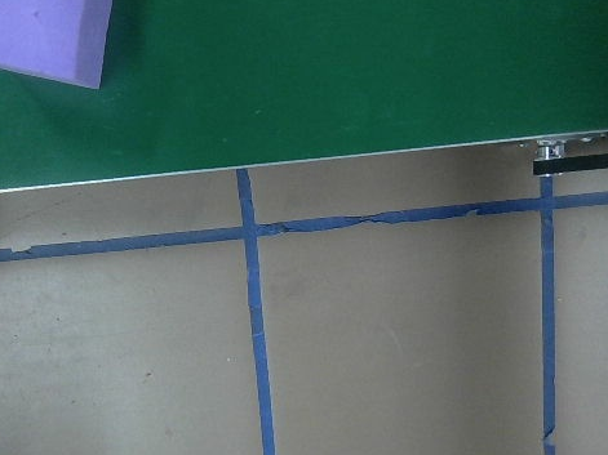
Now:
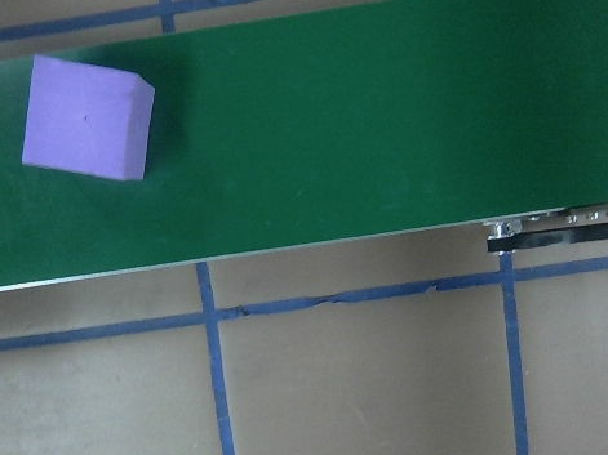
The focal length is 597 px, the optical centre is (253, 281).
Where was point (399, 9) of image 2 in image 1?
out of view
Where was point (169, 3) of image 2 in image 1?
out of view
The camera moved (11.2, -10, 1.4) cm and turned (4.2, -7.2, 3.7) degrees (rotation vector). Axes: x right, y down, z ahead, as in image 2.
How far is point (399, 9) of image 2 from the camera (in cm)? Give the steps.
Match in image 1: out of view, so can't triangulate
Depth by eye ≈ 36.0 cm
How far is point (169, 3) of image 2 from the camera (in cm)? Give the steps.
Match in image 1: out of view, so can't triangulate
Depth by eye ≈ 44.6 cm
